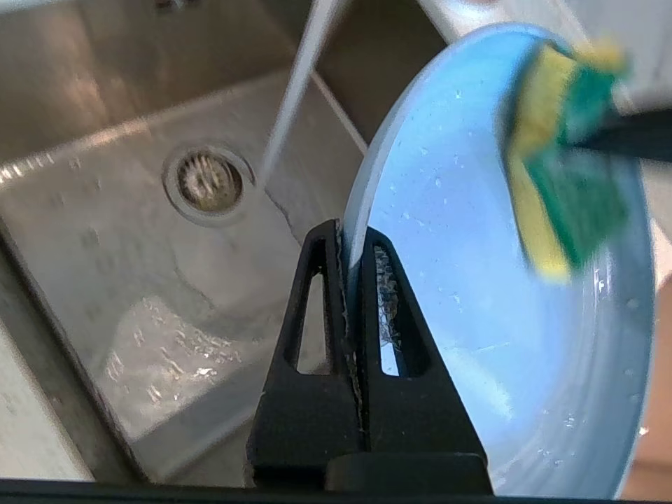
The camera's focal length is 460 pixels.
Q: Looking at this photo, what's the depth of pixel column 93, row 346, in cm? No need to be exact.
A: 44 centimetres
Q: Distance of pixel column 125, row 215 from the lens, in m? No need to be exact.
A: 0.49 metres
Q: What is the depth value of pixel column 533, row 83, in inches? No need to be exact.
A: 7 inches
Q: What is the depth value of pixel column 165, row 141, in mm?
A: 539 millimetres
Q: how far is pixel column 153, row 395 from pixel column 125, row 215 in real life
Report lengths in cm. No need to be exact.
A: 20 centimetres
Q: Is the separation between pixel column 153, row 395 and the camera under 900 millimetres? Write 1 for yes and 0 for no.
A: 1
